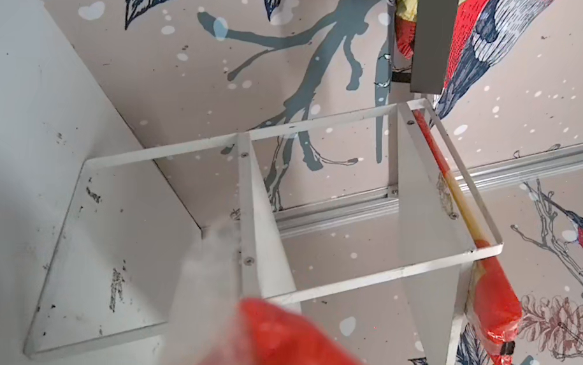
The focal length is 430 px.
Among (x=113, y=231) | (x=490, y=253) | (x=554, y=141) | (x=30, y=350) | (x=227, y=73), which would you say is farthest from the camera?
(x=554, y=141)

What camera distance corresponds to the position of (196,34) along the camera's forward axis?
0.59m

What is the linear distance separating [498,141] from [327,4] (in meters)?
0.46

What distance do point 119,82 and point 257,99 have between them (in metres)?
0.17

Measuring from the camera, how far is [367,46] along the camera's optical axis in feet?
2.04

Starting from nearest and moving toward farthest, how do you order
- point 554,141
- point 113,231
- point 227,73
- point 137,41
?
point 113,231, point 137,41, point 227,73, point 554,141

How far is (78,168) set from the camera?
473 mm

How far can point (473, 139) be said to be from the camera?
31.39 inches

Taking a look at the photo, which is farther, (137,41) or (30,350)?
(137,41)

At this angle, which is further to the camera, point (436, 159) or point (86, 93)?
point (86, 93)

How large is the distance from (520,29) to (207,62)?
0.46 m

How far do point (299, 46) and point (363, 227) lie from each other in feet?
1.26

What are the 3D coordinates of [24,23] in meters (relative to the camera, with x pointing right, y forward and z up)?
(-0.223, 0.445, 0.125)

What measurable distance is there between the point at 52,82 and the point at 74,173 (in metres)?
0.08

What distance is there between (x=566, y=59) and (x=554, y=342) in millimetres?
463

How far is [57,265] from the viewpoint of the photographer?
398mm

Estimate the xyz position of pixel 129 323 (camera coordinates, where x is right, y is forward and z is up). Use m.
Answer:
(-0.166, 0.492, -0.143)

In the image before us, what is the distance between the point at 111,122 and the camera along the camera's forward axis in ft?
1.88

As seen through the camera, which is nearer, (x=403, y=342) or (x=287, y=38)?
(x=287, y=38)

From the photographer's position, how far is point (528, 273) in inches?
29.18

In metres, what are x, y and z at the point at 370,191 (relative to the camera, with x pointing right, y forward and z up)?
(0.169, 0.878, -0.019)

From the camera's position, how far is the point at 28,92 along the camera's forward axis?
0.43 metres

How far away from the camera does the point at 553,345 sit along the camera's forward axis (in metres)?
0.66
